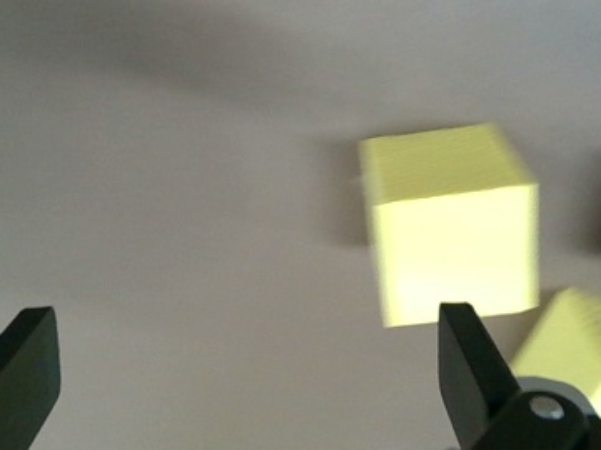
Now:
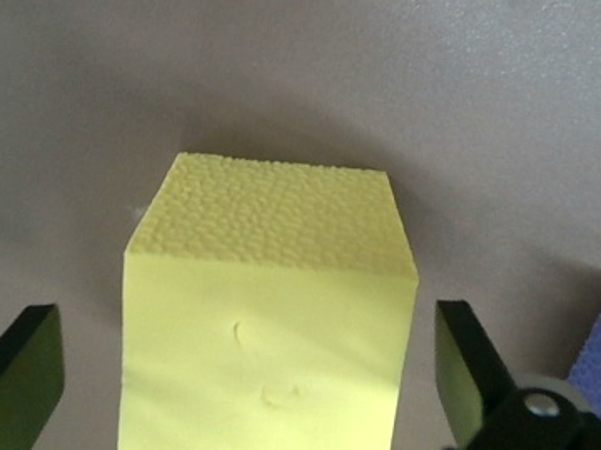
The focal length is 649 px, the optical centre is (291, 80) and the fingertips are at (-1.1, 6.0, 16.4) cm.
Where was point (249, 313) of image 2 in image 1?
[454, 225]
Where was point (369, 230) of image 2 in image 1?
[498, 165]
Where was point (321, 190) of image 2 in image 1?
[460, 146]
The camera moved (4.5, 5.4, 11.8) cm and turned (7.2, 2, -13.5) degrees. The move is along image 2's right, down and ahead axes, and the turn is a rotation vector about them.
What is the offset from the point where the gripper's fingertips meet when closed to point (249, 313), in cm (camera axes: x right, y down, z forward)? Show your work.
Match in image 1: (454, 225)
Lens distortion: small
With the camera's turn undone = (454, 225) rotated by (-7.2, -2, 13.5) degrees = (387, 345)
Parallax in x = 387 - 249 = 138 px
Pixels from centre = 387 - 291 = 96 px
Depth = (focal length · move right - pixels from centre · move ahead) / parallax = (649 · 4.5 - 96 · 11.8) / 138 = (2920.5 - 1132.8) / 138 = 1787.7 / 138 = 13.0 cm
Right of the camera = (x - centre x) · depth / focal length = (249 - 291) · 13.0 / 649 = -0.8 cm
Down from the camera = (y - centre y) · depth / focal length = (313 - 80) · 13.0 / 649 = 4.7 cm
Offset = (right, down, depth) - fingertips = (-0.8, 4.7, 13.0) - (-1.1, 6.0, 16.4) = (0.3, -1.3, -3.4) cm
Would closing now pinch that exact spot? maybe
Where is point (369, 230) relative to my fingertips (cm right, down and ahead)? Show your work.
Match in image 1: (498, 165)
Lens distortion: small
With the camera's turn undone = (498, 165) rotated by (-7.2, -2, 13.5) degrees = (444, 293)
Parallax in x = 444 - 369 = 75 px
Pixels from centre = 444 - 291 = 153 px
Depth = (focal length · move right - pixels from centre · move ahead) / parallax = (649 · 4.5 - 153 · 11.8) / 75 = (2920.5 - 1805.4) / 75 = 1115.1 / 75 = 14.9 cm
Right of the camera = (x - centre x) · depth / focal length = (369 - 291) · 14.9 / 649 = 1.8 cm
Down from the camera = (y - centre y) · depth / focal length = (230 - 80) · 14.9 / 649 = 3.4 cm
Offset = (right, down, depth) - fingertips = (1.8, 3.4, 14.9) - (-1.1, 6.0, 16.4) = (2.9, -2.6, -1.5) cm
Would closing now pinch that exact spot? no
